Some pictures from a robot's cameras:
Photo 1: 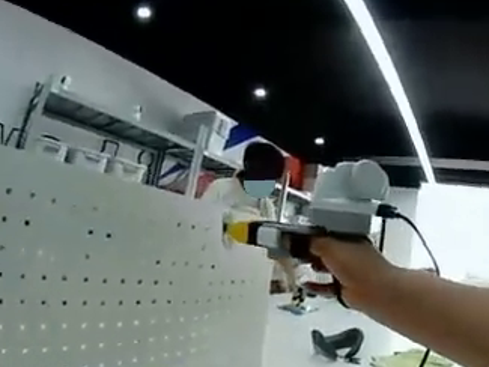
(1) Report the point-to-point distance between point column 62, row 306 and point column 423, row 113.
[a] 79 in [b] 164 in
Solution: b
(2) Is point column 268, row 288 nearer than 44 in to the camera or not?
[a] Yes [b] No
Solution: a
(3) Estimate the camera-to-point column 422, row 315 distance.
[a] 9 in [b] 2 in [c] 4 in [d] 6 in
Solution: a
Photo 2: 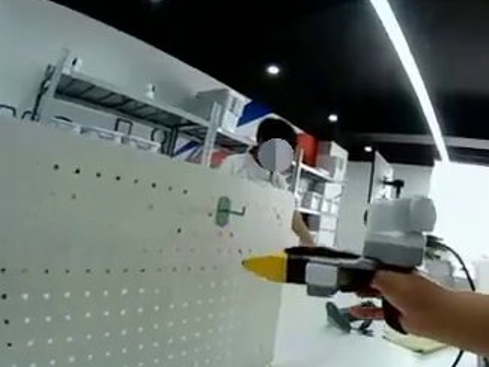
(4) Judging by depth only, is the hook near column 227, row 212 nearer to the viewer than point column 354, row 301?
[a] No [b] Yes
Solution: b
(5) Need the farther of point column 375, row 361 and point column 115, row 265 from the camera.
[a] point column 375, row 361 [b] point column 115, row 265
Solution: a
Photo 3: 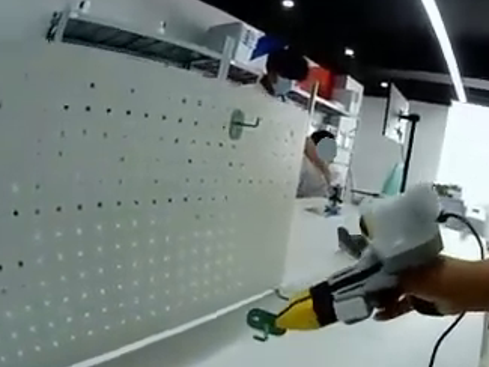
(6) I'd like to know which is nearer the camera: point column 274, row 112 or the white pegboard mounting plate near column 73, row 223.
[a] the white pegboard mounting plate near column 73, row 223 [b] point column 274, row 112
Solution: a
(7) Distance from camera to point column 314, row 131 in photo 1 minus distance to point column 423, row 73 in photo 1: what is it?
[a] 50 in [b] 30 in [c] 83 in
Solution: c
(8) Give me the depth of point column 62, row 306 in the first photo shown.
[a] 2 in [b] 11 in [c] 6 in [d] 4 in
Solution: b
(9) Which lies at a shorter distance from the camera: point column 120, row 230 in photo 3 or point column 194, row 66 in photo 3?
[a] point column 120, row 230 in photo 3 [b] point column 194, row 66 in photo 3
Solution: a
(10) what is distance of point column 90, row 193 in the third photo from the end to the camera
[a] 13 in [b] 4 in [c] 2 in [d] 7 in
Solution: a
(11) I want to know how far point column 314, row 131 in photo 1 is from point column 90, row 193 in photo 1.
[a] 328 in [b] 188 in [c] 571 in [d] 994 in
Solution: b
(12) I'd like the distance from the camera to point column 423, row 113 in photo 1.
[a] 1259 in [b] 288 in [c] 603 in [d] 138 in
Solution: d
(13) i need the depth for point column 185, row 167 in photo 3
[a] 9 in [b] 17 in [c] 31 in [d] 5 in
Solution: b
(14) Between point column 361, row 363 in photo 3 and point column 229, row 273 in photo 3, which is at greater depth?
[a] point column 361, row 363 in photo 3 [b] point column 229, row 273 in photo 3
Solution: b
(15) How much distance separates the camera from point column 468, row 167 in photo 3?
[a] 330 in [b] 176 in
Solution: b
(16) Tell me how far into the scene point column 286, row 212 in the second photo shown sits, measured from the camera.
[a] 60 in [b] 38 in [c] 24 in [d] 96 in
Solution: c
